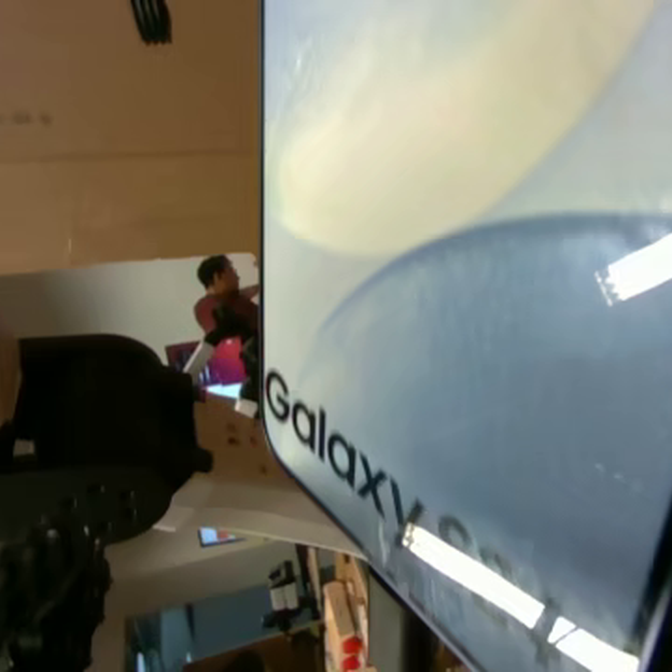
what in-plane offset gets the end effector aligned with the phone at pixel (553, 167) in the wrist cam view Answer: 13 mm to the right, 62 mm up
